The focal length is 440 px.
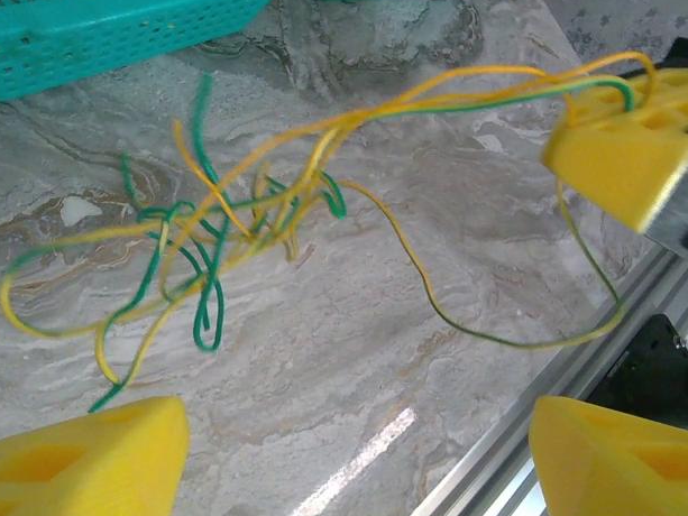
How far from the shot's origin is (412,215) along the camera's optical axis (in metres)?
0.374

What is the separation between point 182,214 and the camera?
0.295 m

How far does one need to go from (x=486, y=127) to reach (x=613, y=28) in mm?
301

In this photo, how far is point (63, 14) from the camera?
192mm

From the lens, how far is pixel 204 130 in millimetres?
317

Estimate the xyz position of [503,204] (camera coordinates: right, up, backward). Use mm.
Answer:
(154, 51, -422)

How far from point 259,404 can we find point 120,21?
0.742ft

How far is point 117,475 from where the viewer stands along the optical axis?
0.229 ft

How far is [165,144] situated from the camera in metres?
0.303

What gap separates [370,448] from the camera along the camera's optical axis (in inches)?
12.10

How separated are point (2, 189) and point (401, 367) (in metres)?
0.282

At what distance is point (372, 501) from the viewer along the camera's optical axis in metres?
0.298

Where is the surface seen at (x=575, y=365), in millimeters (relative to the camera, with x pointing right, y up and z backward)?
(218, -101, -408)

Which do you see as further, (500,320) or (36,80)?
(500,320)

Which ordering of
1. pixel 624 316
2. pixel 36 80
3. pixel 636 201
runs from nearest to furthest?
pixel 636 201 < pixel 36 80 < pixel 624 316

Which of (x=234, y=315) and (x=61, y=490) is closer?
(x=61, y=490)

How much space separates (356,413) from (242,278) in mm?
123

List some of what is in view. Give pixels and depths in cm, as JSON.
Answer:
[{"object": "glossy marble-patterned tabletop", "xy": [358, 357], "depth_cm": 32.1}]
